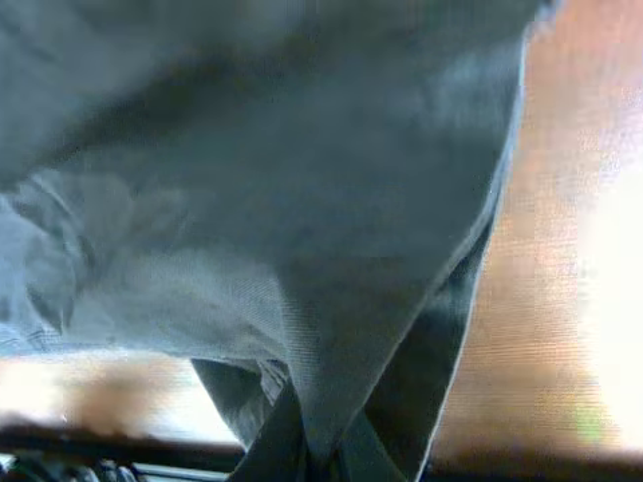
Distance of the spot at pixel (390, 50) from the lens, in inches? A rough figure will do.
It's about 7in away.
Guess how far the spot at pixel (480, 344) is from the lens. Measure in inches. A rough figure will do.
Estimated at 9in.
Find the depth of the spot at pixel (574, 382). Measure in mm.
The depth is 227mm.
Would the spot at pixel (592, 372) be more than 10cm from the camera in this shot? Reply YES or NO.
YES
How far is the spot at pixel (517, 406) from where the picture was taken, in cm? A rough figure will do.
24cm, roughly.
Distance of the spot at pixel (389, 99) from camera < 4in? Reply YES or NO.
NO
